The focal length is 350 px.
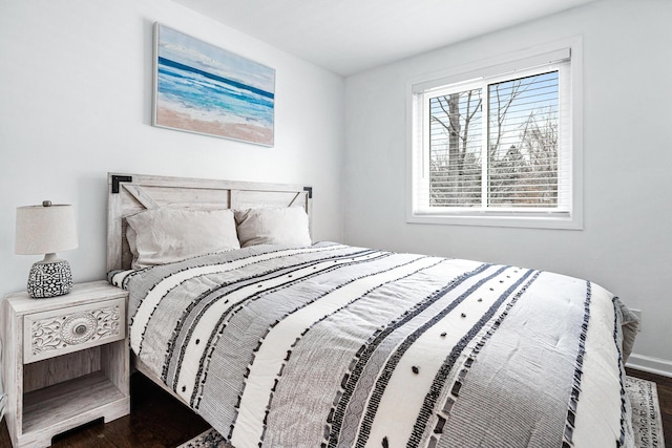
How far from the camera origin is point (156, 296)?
161cm

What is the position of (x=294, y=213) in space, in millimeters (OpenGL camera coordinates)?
(-337, 85, -2854)

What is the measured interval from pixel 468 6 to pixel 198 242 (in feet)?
7.99

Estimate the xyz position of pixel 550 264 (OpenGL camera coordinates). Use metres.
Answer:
(1.61, -0.31, -2.63)

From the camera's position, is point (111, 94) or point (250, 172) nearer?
point (111, 94)

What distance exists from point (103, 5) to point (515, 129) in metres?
2.99

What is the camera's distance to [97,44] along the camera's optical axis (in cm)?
206

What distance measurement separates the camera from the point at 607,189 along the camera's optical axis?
2393 millimetres

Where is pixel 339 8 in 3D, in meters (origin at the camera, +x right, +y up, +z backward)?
(0.03, 1.53, -2.50)

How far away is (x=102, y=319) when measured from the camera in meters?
1.71

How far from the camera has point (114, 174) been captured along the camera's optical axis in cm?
210

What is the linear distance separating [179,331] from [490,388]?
1149 mm

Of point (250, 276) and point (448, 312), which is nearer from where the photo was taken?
point (448, 312)

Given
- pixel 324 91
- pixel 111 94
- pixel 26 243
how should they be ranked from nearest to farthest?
pixel 26 243
pixel 111 94
pixel 324 91

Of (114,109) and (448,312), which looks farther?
(114,109)

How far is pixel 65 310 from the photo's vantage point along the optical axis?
1601 millimetres

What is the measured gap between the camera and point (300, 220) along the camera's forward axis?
9.36 feet

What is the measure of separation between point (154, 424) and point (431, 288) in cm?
148

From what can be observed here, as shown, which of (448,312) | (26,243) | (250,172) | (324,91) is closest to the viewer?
(448,312)

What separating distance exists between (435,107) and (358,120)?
0.81m

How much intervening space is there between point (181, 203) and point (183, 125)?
0.55m

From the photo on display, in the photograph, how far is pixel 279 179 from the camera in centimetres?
319

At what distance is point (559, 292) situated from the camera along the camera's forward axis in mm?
1458
